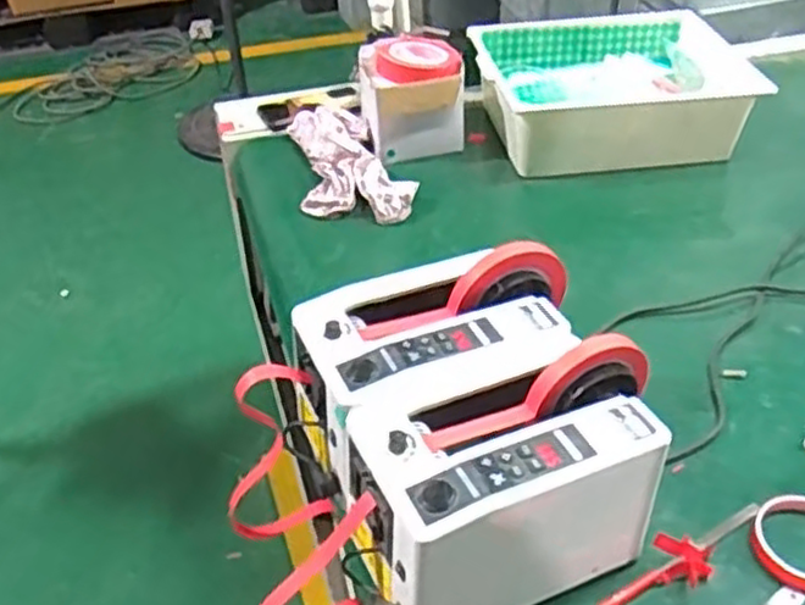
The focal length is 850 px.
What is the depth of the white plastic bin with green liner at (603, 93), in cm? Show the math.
Edges: (485, 109), (776, 85)
Real span ~ 43.4 cm
Apparent span = sqrt((776 - 485)**2 + (109 - 85)**2) = 292 px
Depth = focal length * real span / apparent span = 850 * 43.4 / 292 = 126.3 cm
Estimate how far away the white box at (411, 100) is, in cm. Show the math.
Edges: (408, 35), (408, 161)
Real span ~ 17.9 cm
Apparent span = 161 - 35 = 126 px
Depth = focal length * real span / apparent span = 850 * 17.9 / 126 = 120.8 cm
